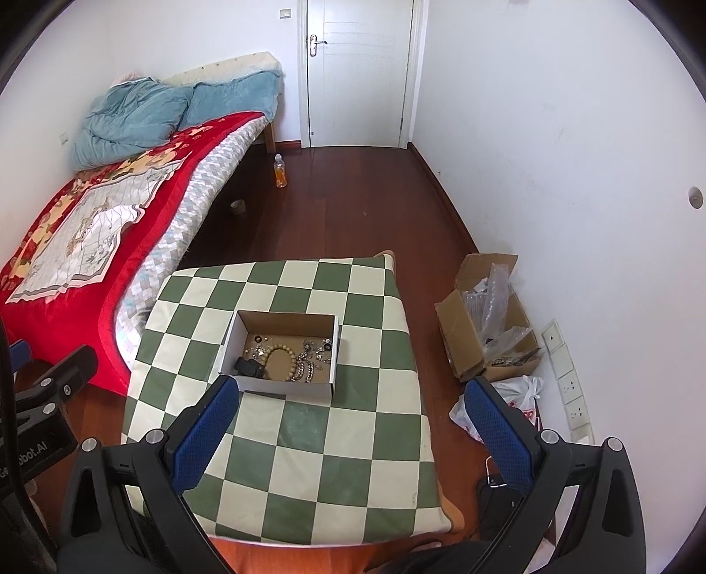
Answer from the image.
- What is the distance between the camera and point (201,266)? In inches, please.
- 47.9 inches
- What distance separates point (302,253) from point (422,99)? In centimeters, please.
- 161.8 centimeters
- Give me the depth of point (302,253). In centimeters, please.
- 128.6 centimeters
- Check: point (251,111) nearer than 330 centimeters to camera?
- yes
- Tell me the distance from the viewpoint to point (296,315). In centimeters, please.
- 45.0 centimeters
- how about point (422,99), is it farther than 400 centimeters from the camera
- no
